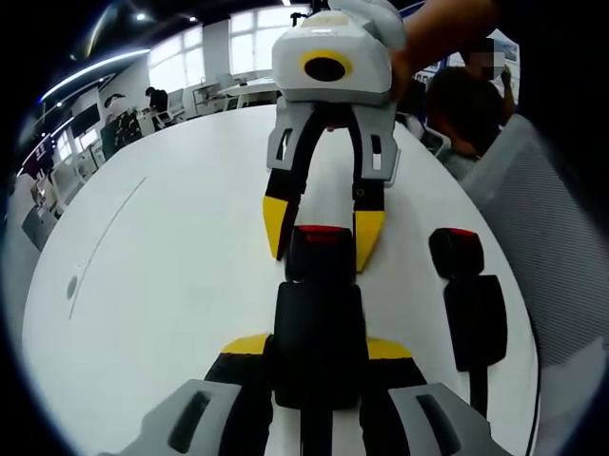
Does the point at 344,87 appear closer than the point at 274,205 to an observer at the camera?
Yes

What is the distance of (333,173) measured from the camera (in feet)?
0.834

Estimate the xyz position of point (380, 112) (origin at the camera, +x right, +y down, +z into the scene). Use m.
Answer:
(0.048, -0.095, 0.120)

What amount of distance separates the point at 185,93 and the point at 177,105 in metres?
0.359

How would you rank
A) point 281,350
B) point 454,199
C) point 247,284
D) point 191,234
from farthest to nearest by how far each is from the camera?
point 454,199, point 191,234, point 247,284, point 281,350

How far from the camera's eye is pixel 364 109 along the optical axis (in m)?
0.121

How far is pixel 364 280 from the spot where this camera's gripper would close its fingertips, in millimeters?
61

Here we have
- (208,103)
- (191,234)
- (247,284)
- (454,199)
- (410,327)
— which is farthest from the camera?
(208,103)

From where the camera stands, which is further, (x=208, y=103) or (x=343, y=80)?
(x=208, y=103)

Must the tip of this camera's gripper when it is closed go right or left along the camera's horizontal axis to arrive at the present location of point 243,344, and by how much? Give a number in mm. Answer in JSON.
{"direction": "left", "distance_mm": 40}

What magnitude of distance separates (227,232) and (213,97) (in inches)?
181.23

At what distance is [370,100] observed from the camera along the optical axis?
109 mm

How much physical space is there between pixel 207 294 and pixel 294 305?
84 millimetres

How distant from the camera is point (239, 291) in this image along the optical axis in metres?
0.148

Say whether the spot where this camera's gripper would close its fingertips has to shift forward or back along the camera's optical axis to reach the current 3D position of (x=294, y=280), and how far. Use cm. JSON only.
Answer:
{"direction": "forward", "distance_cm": 2.1}

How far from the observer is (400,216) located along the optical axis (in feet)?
0.671

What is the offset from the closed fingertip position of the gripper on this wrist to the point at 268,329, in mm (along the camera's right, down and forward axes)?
(-36, 2, 14)

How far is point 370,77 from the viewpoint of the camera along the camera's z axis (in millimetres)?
86

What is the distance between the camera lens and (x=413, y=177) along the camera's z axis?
10.19 inches

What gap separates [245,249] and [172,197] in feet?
0.552

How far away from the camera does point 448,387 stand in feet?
0.310

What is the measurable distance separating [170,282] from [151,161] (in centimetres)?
38.8

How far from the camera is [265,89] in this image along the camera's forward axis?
1363 millimetres

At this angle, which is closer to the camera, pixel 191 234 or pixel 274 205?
pixel 274 205

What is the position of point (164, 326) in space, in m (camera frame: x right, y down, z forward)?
(-0.124, 0.069, 0.122)

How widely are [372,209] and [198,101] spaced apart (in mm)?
4803

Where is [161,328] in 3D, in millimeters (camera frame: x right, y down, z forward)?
(-127, 71, 120)
